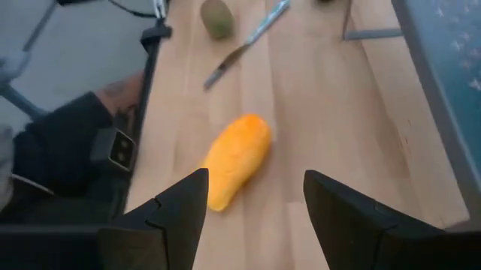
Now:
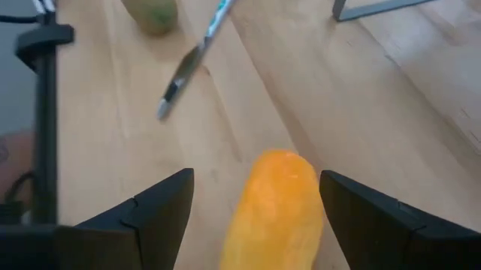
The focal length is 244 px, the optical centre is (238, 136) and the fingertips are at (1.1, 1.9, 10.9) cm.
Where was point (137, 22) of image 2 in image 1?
[207, 29]
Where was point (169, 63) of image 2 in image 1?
[219, 57]
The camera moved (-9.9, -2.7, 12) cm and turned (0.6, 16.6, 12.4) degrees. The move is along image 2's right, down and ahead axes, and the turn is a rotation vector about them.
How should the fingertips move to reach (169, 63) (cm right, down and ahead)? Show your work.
In image 1: (219, 57)
Lens distortion: small
Corrected for the turn = (219, 57) rotated by (-0.6, -16.6, -12.4) degrees = (127, 68)
Disparity in x = 127 − 169 = -42 px
Pixels from centre = 127 − 238 = -111 px
Depth = (focal length × move right − pixels from centre × move ahead) / disparity = (244 × (-9.9) − (-111) × 12) / (-42) = (-2415.6 − (-1332)) / (-42) = -1083.6 / (-42) = 25.8 cm
Right of the camera = (x − centre x) × depth / focal length = (169 − 238) × 25.8 / 244 = -7.3 cm
Down from the camera = (y − centre y) × depth / focal length = (63 − 136) × 25.8 / 244 = -7.7 cm
Offset = (right, down, depth) − fingertips = (-7.3, -7.7, 25.8) − (1.1, 1.9, 10.9) = (-8.4, -9.6, 14.9) cm
Between the fingers? no
